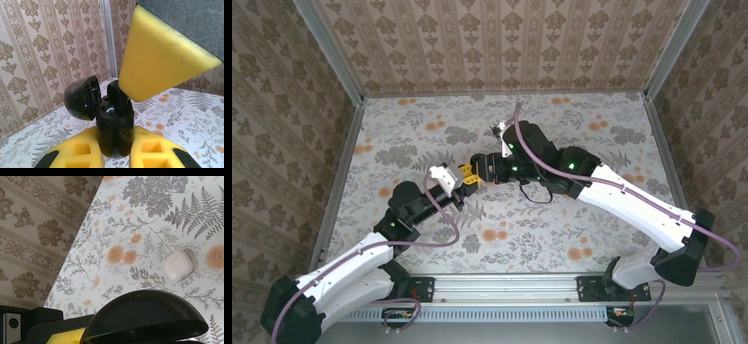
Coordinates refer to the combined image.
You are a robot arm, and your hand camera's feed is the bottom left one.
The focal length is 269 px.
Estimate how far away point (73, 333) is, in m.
0.13
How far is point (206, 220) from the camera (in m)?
0.45
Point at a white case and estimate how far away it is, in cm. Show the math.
Position in the image: (177, 263)
Opposite edges: (166, 273), (189, 257)
Size in pixels = sqrt((189 - 166)^2 + (273 - 257)^2) = 28 px
Real size ≈ 4.4 cm
Distance from the camera = focal length * real size / size in pixels = 269 * 4.4 / 28 = 42.3 cm
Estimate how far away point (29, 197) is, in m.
0.59
